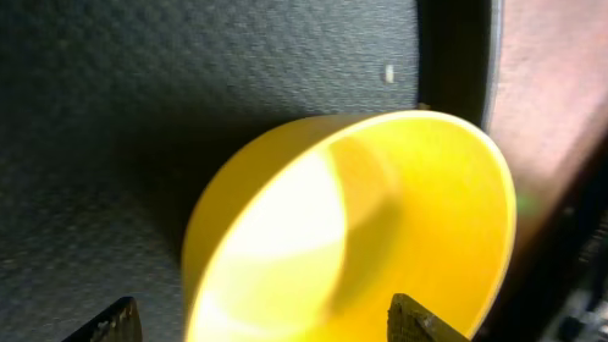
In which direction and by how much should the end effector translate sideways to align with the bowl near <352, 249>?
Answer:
Best guess: 39mm right.
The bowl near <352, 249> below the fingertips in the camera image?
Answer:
No.
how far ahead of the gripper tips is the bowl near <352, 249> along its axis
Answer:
Around 75mm to go.
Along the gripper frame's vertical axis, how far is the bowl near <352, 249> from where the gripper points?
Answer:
Move 36mm down.
